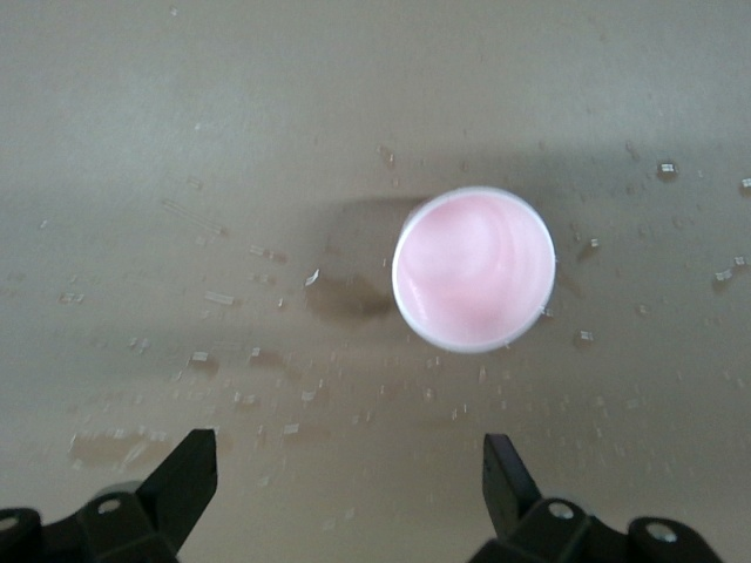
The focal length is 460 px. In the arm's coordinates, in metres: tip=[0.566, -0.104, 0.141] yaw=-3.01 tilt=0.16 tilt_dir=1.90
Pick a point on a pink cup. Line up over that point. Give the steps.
Pink cup: pixel (473, 272)
Going straight down, the gripper lands at: (356, 326)
Offset right in the picture ≈ 0.073 m
Offset up in the picture ≈ 0.039 m
Picture right, in the arm's axes = (cos(yaw), sin(yaw)) = (cos(-3.01), sin(-3.01)) = (-0.991, -0.131)
Picture up, in the arm's axes = (-sin(yaw), cos(yaw)) = (0.131, -0.991)
Move = offset right × picture right + offset up × picture up = 0.073 × (-0.991, -0.131) + 0.039 × (0.131, -0.991) = (-0.067, -0.048) m
Goal = tip + move = (0.566, -0.104) + (-0.067, -0.048) = (0.499, -0.152) m
Distance to move = √((-0.067)² + (-0.048)²) = 0.082 m
Lined up before the move (within 0.02 m)? 0.082 ≥ 0.02, so no
